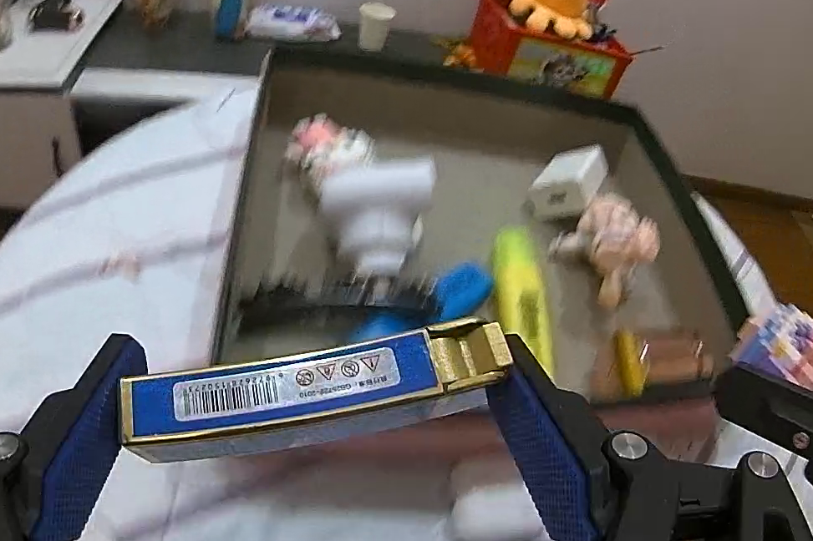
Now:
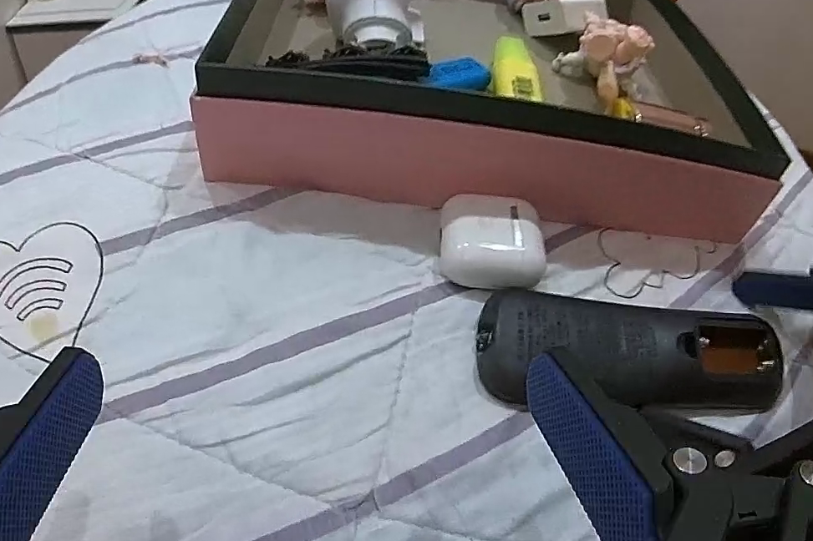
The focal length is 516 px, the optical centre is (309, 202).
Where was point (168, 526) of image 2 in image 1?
out of view
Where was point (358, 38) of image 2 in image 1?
[362, 264]
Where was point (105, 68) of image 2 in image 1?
[69, 278]
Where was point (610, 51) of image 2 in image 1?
[618, 260]
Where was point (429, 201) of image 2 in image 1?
[439, 458]
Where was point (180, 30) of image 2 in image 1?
[148, 212]
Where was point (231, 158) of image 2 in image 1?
hidden
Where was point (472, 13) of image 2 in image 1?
[463, 176]
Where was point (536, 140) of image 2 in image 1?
hidden
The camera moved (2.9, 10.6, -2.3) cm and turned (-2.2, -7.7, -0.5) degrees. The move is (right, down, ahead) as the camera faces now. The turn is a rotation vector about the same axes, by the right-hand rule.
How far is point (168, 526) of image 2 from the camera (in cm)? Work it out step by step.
In image 1: out of view, so can't triangulate
Depth ≈ 12.7 cm
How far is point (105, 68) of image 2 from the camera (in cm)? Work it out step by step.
In image 1: (69, 278)
Lens distortion: too large to triangulate
Depth ≈ 28.1 cm
